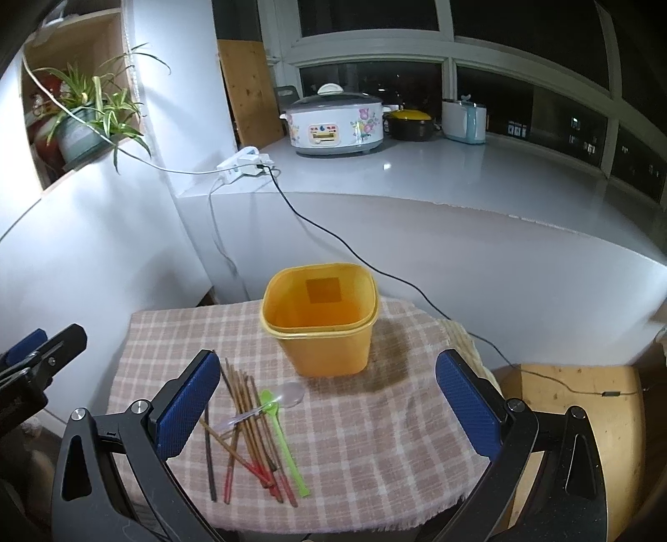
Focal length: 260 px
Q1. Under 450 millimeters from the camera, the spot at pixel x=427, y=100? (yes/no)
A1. No.

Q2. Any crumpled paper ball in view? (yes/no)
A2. No.

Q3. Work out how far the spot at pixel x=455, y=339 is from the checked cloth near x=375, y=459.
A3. Around 236 millimeters, point to point.

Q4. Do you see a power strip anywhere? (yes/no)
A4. Yes.

